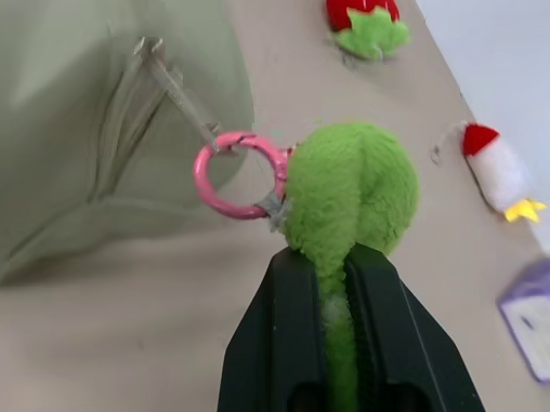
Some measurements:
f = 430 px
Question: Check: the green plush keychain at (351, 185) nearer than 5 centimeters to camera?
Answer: no

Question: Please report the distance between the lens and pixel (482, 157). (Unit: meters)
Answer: 0.479 meters

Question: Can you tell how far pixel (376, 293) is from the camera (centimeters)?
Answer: 7.4 centimeters

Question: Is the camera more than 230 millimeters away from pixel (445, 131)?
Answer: yes

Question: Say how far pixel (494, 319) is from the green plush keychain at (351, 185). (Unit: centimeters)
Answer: 41.1 centimeters

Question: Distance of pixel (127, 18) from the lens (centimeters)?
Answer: 11.5 centimeters

